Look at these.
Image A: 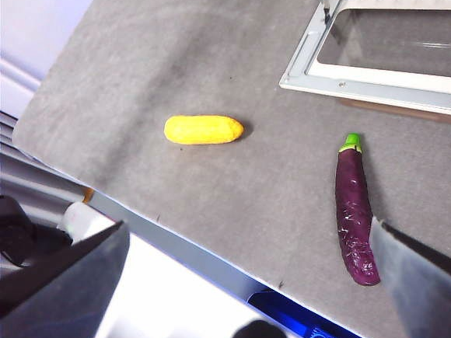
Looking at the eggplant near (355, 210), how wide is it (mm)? 35 millimeters.
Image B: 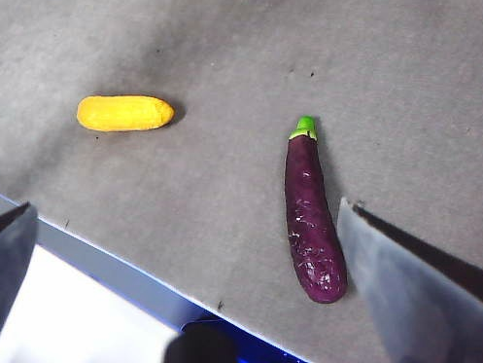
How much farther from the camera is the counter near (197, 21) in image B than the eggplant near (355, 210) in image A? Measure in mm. 211 millimeters.
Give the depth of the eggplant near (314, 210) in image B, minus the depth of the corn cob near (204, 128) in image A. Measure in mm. -130 millimeters.
